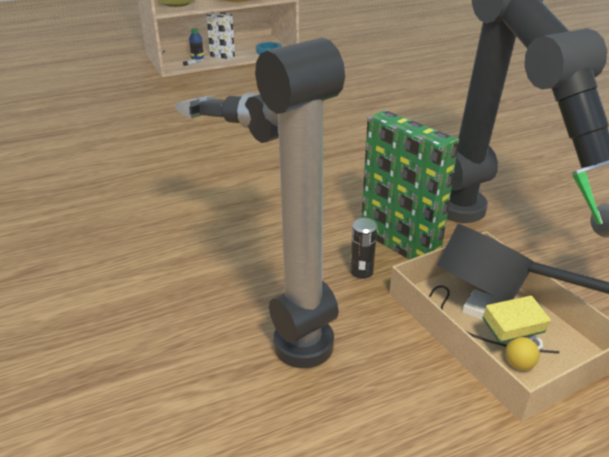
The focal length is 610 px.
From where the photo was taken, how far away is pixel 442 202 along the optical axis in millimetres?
1299

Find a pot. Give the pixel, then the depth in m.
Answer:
(505,266), 1.157 m

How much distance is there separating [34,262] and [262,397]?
67.5 cm

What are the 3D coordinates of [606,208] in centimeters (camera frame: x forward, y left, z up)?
(113.4, -56.5, 3.8)

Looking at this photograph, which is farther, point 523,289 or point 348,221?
point 348,221

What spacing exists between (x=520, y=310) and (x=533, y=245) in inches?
14.43

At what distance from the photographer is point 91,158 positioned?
1820mm

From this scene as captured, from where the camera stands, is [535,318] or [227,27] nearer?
[535,318]

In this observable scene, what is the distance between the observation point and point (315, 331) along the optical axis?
44.00 inches

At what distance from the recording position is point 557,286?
1219 mm

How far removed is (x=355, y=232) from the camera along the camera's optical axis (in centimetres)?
128.2

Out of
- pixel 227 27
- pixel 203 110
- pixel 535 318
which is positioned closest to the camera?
pixel 535 318

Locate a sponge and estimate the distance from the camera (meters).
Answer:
[516,319], 1.112 meters

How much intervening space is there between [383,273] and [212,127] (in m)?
0.905

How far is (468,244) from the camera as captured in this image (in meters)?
1.181

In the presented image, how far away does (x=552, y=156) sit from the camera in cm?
181.5

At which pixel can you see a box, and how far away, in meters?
(407, 183), 1.310 meters

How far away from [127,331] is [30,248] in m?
0.412

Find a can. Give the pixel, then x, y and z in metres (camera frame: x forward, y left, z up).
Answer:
(363, 248), at (1.293, -0.125, -0.042)

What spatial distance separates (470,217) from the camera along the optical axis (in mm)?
1512

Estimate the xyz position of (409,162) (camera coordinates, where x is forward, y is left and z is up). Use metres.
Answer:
(1.282, -0.221, 0.140)
